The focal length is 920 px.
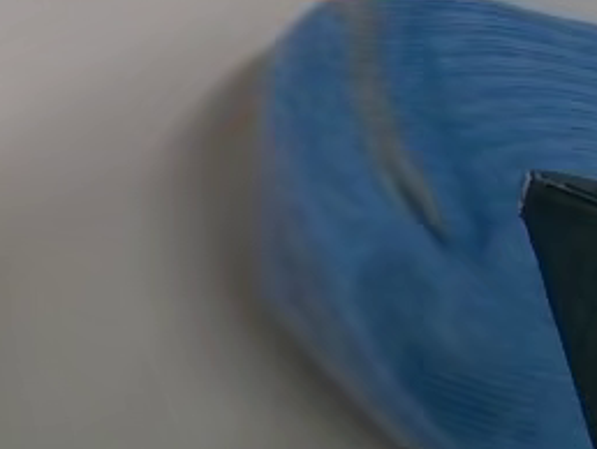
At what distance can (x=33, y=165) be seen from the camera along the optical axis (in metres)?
0.124

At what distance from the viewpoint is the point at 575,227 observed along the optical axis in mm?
99

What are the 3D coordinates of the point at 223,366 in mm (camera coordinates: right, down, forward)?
(-10, 18, 122)

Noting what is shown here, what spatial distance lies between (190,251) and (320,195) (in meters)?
0.020

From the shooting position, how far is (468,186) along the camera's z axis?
5.48 inches

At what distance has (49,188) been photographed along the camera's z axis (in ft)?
0.406

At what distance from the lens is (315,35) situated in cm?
13.2

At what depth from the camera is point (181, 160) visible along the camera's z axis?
0.135m

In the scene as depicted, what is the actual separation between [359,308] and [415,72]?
4.1 centimetres

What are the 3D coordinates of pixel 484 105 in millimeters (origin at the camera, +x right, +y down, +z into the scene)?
(29, -19, 149)

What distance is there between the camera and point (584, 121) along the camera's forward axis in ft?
0.527

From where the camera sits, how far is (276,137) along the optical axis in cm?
12.4

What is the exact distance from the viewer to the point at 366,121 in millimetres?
132

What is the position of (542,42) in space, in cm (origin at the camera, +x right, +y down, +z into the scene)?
(4.1, -3.1, 16.1)
